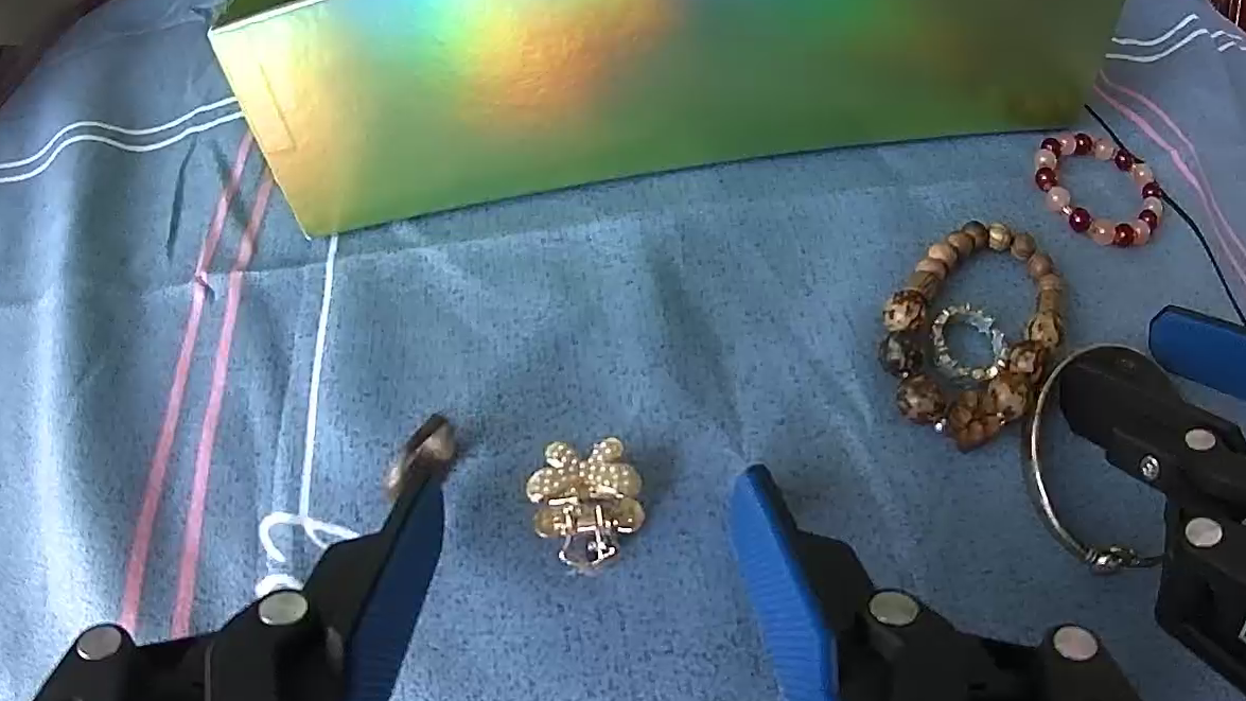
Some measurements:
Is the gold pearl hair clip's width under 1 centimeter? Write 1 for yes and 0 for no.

0

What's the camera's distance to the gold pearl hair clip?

11.8 centimeters

